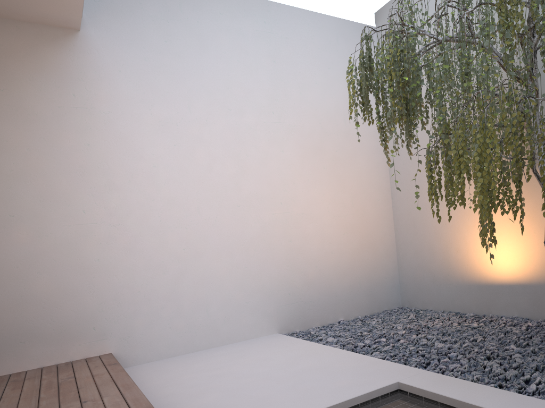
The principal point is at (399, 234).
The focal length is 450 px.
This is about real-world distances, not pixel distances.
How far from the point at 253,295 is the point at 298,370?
145cm

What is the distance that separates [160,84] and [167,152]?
564 mm

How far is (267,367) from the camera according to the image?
297 cm

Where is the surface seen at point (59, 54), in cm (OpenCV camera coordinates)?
(-253, -133, 330)

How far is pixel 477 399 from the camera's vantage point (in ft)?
6.60

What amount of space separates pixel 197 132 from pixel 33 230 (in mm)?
1380

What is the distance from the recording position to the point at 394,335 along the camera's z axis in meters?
3.65

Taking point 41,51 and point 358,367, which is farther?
point 41,51

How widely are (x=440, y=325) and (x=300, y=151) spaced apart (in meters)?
2.20

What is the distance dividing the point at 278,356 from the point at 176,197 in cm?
162

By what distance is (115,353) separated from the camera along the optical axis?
3396 millimetres

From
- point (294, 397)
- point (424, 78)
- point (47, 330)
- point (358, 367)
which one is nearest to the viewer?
point (294, 397)

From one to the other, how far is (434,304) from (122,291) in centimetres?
279

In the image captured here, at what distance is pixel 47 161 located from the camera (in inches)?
127

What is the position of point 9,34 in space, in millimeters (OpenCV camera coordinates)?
(-2752, -1401, 3137)

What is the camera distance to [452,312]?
14.6 ft

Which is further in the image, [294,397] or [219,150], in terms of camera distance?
[219,150]

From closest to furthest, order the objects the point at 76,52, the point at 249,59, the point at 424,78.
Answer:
the point at 76,52, the point at 249,59, the point at 424,78

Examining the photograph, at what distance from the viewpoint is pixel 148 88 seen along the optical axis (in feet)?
12.0

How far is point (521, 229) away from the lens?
6.94 ft

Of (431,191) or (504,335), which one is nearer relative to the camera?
(431,191)

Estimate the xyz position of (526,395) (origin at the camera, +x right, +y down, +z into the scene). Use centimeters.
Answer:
(61, 76, 210)

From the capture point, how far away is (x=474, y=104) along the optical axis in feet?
6.99
